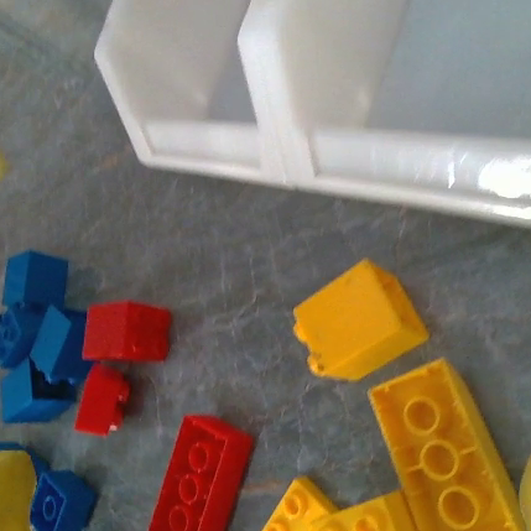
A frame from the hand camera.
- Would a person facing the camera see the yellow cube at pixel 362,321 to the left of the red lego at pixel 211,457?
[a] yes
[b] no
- [a] yes
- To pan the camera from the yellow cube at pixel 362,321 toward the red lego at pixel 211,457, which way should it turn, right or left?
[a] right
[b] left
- [b] left
